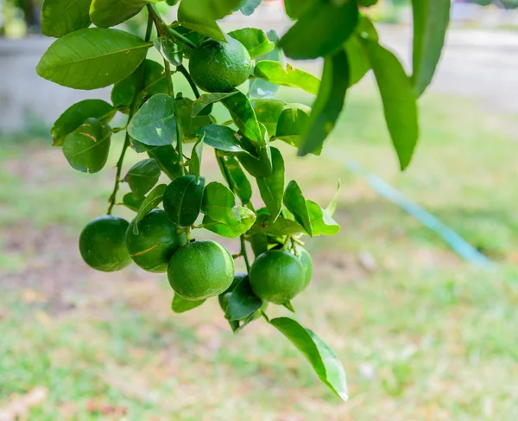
1. distance from camera to the small green leaf at (394, 98)?
The small green leaf at (394, 98) sits about 56.1 cm away.
2. What's the depth to the green lime at (200, 270)?
Its depth is about 77.3 cm.
3. How far into the scene is point (224, 137), counting from the camera?
Its depth is about 75.8 cm.
4. Work out how far the green lime at (200, 270) is from the small green leaf at (394, 98).
Roughly 26.5 cm in a straight line.
